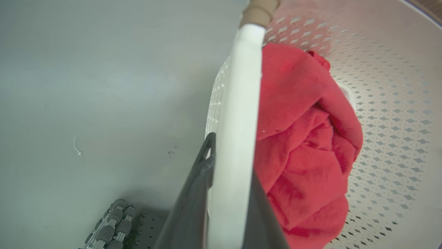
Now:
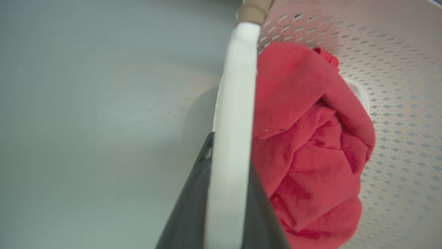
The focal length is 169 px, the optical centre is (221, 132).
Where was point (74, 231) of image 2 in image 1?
[109, 75]
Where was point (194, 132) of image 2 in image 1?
[186, 22]
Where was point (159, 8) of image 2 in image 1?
out of view
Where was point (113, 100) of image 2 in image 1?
out of view
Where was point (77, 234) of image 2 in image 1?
[111, 78]
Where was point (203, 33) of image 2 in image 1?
out of view
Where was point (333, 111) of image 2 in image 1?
moved
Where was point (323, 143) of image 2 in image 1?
moved
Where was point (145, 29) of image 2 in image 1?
out of view
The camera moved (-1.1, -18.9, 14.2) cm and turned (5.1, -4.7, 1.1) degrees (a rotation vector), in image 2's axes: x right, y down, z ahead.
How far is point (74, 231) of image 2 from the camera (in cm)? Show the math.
In image 1: (109, 75)
Lens distortion: too large to triangulate
Depth by eye ≈ 18.7 cm
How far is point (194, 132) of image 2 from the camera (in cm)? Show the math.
In image 1: (186, 22)
Lens distortion: small
Corrected for the turn = (186, 22) rotated by (-5.1, 4.7, -1.1) degrees = (200, 44)
Shift in y = 44 − 132 = -88 px
Pixels from centre = 44 − 132 = -88 px
Depth = (focal length × move down − pixels from centre × move ahead) ÷ shift = (169 × (-18.9) − (-88) × 14.2) ÷ (-88) = (-3194.1 − (-1249.6)) ÷ (-88) = -1944.5 ÷ (-88) = 22.1 cm
